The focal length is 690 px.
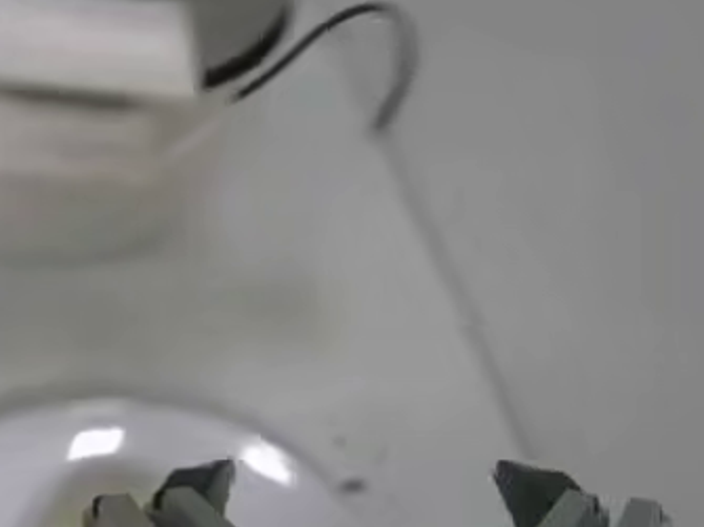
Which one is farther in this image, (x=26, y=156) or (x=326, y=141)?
(x=326, y=141)

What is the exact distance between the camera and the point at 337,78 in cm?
55.8

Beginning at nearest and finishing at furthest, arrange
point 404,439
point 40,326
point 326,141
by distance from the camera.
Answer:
point 40,326, point 404,439, point 326,141

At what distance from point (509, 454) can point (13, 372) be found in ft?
1.02

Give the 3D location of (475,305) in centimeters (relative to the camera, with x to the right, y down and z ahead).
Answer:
(9.1, 3.2, 50.8)

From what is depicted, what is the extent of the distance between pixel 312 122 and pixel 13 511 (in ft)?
1.09

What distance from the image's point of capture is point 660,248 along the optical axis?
1.766ft

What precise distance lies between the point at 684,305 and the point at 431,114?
0.25 metres

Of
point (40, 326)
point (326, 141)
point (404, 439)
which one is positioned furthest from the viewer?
point (326, 141)

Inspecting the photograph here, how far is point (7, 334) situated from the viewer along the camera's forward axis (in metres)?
0.36

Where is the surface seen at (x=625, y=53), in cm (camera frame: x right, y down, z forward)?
(21.6, -16.5, 56.0)

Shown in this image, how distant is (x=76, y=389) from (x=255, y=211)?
17.0 cm

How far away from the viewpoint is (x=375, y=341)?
1.500 feet

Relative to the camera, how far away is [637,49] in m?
0.56

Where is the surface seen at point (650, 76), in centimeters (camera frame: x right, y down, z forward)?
(23.4, -14.5, 55.4)

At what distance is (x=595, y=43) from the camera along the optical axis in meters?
0.57

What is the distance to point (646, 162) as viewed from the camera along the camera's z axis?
544 mm

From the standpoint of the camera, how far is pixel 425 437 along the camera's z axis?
0.44m

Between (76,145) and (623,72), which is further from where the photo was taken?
(623,72)

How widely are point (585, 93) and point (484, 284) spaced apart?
0.582 ft

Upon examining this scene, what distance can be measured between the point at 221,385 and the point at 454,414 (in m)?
0.16

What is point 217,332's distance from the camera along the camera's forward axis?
1.354 ft

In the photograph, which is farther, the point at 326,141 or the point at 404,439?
the point at 326,141
